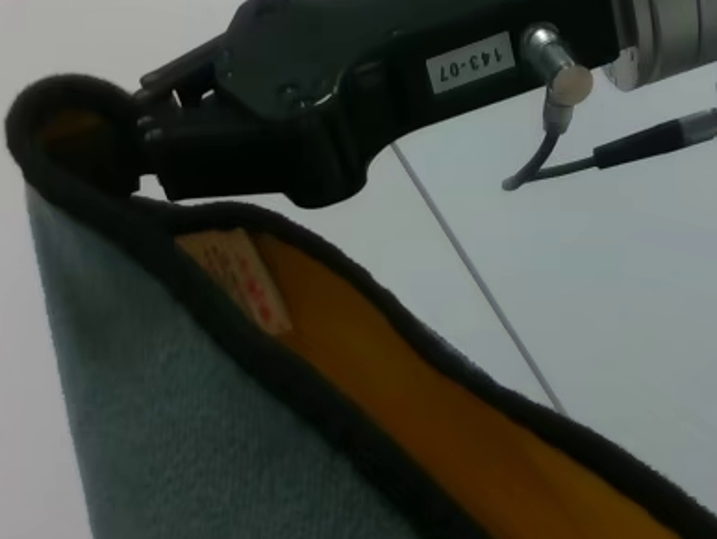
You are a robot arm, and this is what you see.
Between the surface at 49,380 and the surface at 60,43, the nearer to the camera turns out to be the surface at 49,380.
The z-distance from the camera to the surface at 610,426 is 56.2cm.
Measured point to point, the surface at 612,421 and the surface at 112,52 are 32.2cm apart.
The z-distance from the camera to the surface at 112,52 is 60.2cm.
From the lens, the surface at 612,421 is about 56.4cm away.
